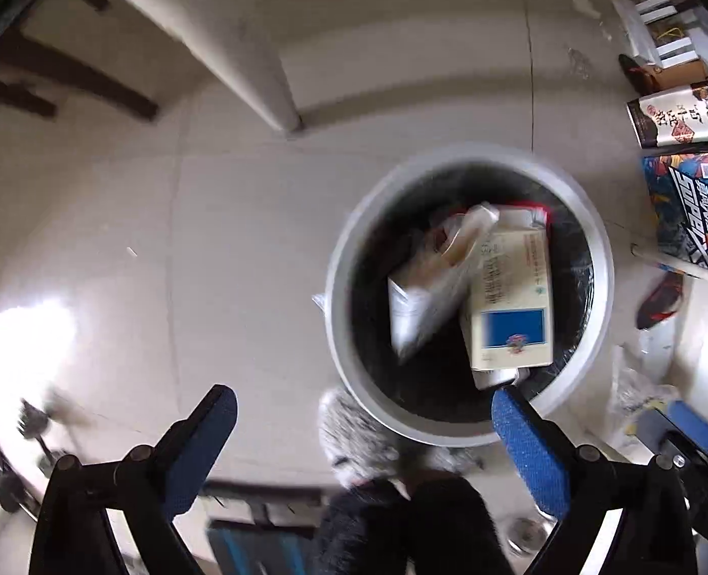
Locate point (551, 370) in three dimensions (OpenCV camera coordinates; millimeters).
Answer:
(186, 78, 243)

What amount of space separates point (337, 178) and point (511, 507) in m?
0.904

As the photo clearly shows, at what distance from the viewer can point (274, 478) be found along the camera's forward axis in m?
0.562

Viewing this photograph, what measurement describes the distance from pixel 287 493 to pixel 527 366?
569 millimetres

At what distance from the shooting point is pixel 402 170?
19.8 cm

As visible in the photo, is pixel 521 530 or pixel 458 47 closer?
pixel 458 47

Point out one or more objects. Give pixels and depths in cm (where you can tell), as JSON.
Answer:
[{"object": "dark printed carton", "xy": [679, 114]}, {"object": "blurred white printed package", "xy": [426, 302]}, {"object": "round white trash bin", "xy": [344, 307], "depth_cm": 22.1}, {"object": "white table leg", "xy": [254, 54], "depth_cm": 18.5}]

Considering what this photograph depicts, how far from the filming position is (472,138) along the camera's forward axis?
43.7 cm

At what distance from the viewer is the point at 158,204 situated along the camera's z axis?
45.0 centimetres

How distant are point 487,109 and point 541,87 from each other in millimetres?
148

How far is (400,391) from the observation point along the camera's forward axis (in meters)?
0.259

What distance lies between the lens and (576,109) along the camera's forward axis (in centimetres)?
41.6

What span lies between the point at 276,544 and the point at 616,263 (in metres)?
0.952

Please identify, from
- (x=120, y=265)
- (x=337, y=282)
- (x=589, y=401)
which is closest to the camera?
(x=337, y=282)

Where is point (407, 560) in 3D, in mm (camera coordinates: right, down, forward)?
(72, 381, 303)

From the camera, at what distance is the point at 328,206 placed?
0.458 metres

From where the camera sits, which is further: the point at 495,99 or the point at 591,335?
the point at 495,99

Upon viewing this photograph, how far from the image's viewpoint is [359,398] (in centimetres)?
22.6
